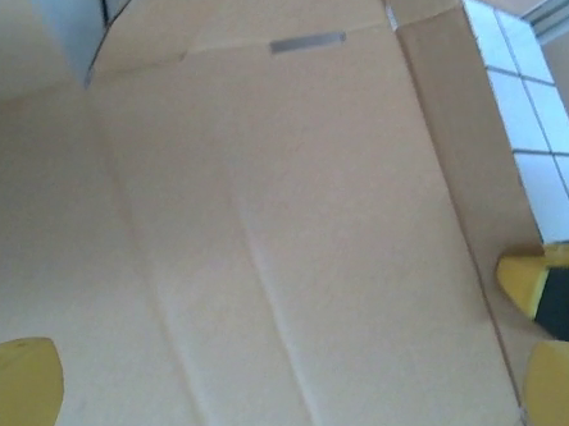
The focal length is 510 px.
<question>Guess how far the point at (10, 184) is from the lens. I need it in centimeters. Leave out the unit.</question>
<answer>21.6</answer>
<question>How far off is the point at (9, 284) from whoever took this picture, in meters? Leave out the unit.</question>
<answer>0.205</answer>
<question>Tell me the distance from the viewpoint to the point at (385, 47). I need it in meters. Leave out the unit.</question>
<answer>0.334</answer>
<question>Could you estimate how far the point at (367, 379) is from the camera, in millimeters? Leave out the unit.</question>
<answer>298</answer>
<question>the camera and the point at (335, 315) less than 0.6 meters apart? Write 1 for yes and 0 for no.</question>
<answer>1</answer>
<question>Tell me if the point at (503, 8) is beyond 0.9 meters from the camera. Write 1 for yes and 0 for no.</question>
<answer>0</answer>
